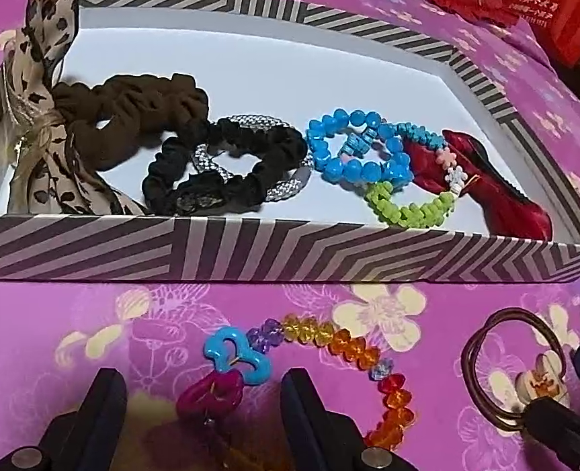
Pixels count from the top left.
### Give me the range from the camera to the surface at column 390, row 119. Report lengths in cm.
26.3 cm.

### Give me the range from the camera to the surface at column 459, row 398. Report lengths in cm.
14.9 cm.

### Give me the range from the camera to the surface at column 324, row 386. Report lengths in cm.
13.6 cm.

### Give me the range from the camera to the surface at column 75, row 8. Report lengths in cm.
14.3 cm.

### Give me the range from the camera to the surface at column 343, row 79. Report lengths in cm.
28.2 cm.

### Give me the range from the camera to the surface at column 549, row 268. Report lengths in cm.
19.5 cm.

